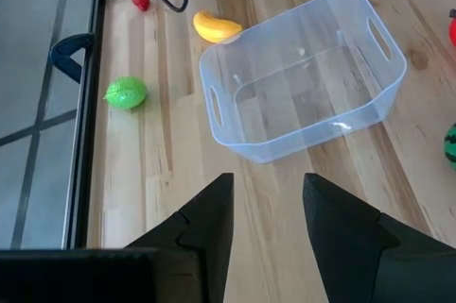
**Question:** What's the remaining forward stroke to the green fruit near [127, 90]? Roughly is fine.
**Answer:** 35 cm.

**Question:** Alignment to the banana near [216, 29], two components please: lateral and vertical. Roughly is fine.
**Answer:** Left: 6 cm, up: 5 cm.

**Question:** Sideways move to line up with the green fruit near [127, 90], please. Roughly is fine.
**Answer:** Left: 19 cm.

**Question:** Robot self-check: advance 61 cm in gripper direction; still short of the banana near [216, 29]? Return a boolean.
**Answer:** False

